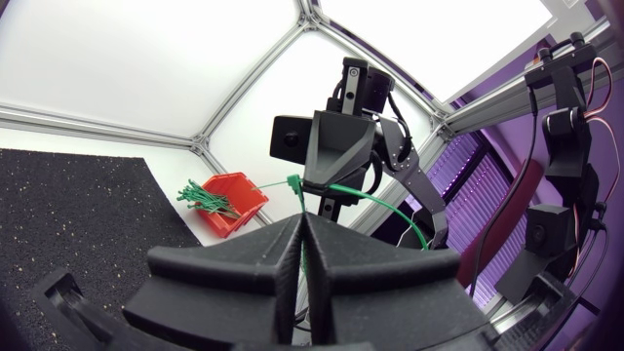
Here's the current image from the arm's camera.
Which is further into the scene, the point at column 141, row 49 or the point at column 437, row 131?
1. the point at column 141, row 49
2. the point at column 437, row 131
2
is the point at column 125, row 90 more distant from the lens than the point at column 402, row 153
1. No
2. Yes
2
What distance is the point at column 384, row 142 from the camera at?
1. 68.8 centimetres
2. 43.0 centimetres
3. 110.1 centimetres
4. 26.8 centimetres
4
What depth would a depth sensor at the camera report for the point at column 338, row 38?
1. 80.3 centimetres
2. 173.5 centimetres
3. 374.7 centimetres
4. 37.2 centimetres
1
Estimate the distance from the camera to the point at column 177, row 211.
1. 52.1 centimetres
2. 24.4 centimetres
1
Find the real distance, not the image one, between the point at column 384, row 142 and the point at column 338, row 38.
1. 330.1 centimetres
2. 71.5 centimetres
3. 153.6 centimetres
2
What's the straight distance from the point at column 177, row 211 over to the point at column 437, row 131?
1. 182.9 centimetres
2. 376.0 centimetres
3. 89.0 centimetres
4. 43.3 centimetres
3
